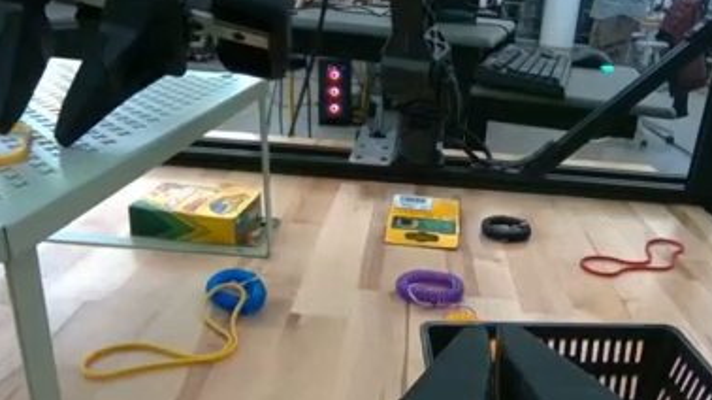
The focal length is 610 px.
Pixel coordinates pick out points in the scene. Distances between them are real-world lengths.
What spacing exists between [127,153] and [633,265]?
0.46 metres

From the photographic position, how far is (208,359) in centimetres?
39.9

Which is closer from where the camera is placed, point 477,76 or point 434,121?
point 434,121

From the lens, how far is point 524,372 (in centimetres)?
8.2

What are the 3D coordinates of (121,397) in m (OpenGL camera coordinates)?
(-0.134, -0.114, -0.364)

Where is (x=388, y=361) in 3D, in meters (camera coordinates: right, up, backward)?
(0.022, -0.108, -0.402)

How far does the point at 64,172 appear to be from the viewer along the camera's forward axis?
0.831ft

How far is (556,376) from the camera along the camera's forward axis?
0.08 meters

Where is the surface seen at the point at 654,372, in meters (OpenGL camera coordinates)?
(0.179, -0.104, -0.341)

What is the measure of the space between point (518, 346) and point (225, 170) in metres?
0.72

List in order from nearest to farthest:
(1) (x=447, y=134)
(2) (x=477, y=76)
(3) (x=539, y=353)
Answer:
(3) (x=539, y=353)
(1) (x=447, y=134)
(2) (x=477, y=76)

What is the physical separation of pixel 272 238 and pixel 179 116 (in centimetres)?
24.9

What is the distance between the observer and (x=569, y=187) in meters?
0.75

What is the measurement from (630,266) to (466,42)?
665 millimetres

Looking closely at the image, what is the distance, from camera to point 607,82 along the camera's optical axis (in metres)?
1.26

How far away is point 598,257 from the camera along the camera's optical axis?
22.50 inches

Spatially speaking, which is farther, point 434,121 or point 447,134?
point 447,134

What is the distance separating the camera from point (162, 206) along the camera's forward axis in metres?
0.58

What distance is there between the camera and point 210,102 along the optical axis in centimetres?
39.4

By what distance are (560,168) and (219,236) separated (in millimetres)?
460

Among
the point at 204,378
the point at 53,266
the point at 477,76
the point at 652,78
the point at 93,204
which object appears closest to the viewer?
the point at 93,204

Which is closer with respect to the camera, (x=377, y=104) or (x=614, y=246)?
(x=614, y=246)

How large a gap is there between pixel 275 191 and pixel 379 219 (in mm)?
136
